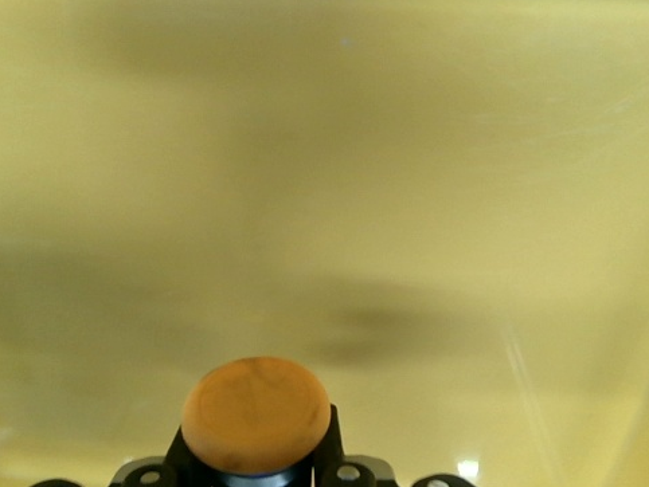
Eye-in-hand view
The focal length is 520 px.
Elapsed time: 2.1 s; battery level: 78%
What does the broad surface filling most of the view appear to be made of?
Apparently smooth plastic

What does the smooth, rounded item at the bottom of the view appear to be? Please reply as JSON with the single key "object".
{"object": "cap-like tip, apparently part of the gripper"}

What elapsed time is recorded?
The recorded elapsed time is 2.1 s.

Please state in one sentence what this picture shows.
The picture shows a smooth, glossy yellow surface with soft shadows and reflections, and a rounded orange cap-like piece set among black mechanical parts at the bottom edge.

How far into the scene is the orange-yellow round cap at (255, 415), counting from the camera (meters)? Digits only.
0.132

